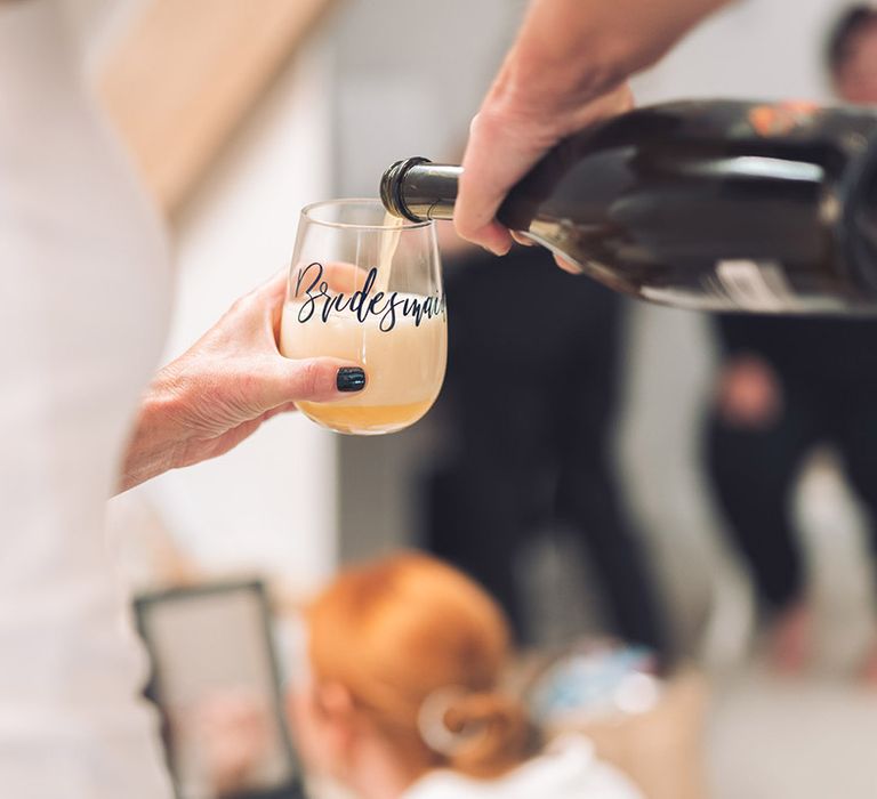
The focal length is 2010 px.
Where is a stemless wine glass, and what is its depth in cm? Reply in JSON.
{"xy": [369, 312], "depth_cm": 97.9}
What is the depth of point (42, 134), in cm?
84.6
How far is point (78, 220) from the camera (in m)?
0.850
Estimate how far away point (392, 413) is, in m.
0.993
